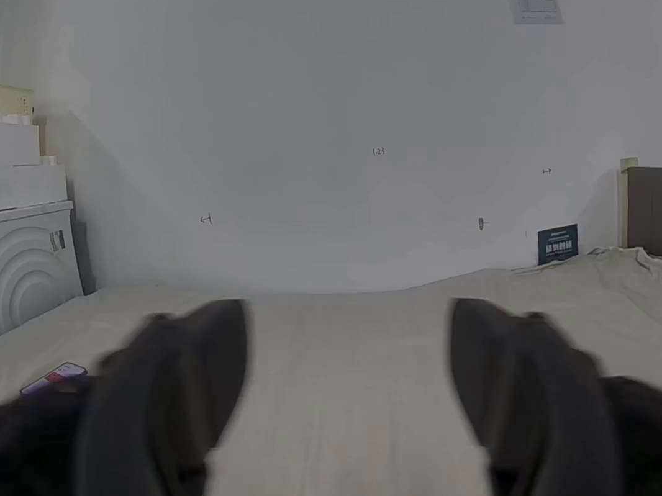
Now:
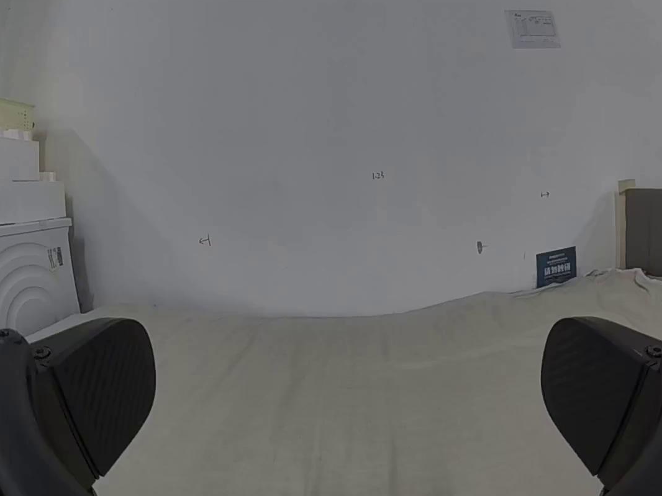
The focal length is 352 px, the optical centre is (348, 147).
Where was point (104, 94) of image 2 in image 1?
[102, 76]
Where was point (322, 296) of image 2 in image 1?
[324, 273]
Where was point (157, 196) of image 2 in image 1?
[158, 176]
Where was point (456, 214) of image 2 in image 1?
[457, 190]
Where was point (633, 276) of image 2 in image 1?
[635, 255]
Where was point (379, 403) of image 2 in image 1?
[379, 379]
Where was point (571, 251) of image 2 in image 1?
[573, 229]
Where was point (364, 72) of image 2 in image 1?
[364, 47]
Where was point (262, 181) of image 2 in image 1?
[263, 158]
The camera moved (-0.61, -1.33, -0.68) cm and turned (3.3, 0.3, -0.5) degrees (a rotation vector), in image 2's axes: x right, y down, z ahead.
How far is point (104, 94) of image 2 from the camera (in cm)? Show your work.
Same point in image 1: (102, 76)
Lens distortion: too large to triangulate
Depth by eye ≈ 127.4 cm
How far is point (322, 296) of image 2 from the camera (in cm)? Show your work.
Same point in image 1: (324, 273)
Lens distortion: too large to triangulate
Depth by eye ≈ 115.9 cm
